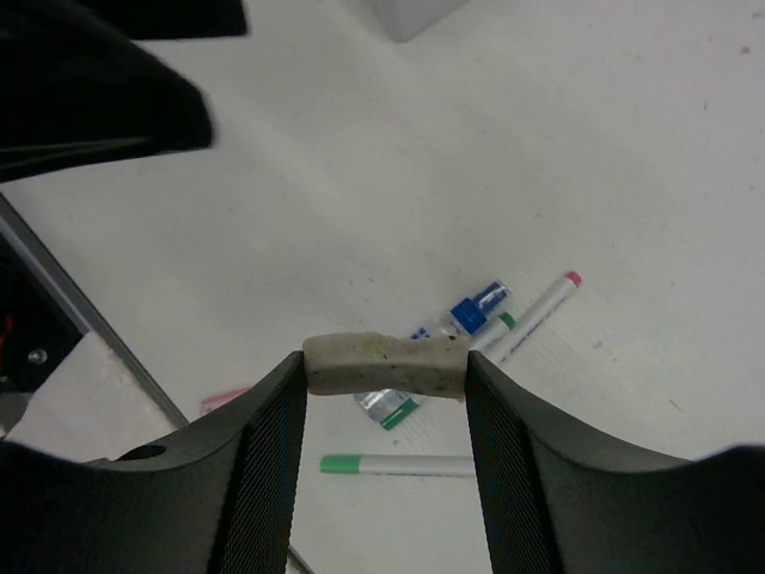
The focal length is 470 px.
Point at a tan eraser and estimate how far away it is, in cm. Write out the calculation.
Pixel: (347, 364)
Edges: (384, 387), (386, 336)
Apparent size = sqrt((386 - 384)^2 + (387 - 336)^2) = 51 px
Physical size: about 1.6 cm
Depth = focal length * physical size / apparent size = 470 * 1.6 / 51 = 14.7 cm
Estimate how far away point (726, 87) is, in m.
0.33
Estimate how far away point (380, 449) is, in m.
0.35
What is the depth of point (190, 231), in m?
0.39
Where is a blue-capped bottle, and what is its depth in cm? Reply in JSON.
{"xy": [389, 405], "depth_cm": 33.5}
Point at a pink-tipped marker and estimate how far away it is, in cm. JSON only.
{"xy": [564, 287], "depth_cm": 32.6}
